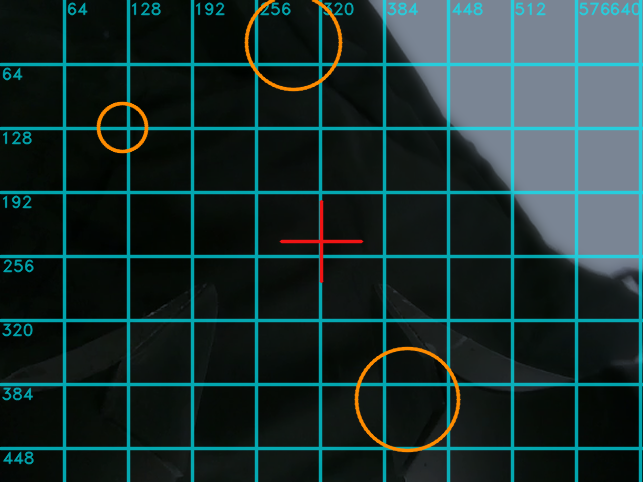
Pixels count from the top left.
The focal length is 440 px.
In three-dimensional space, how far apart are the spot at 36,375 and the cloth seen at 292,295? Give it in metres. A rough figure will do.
0.14 m
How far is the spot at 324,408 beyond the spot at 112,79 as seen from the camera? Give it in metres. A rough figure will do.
0.07 m
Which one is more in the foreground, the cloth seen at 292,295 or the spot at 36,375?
The spot at 36,375
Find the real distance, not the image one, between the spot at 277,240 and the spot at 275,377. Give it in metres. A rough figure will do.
0.07 m
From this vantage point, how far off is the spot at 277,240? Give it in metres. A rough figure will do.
0.20 m
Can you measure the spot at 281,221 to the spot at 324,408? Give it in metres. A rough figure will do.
0.10 m
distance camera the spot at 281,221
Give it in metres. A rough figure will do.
0.20 m
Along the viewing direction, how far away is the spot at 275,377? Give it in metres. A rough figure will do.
0.21 m
